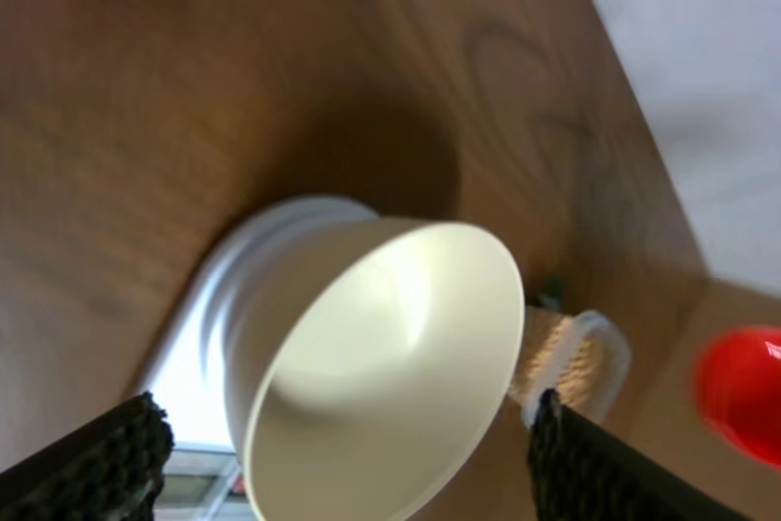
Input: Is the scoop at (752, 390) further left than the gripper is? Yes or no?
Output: no
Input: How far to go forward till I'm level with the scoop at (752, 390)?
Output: 10.7 cm
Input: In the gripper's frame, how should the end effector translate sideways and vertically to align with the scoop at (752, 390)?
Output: right by 19.6 cm / down by 8.5 cm
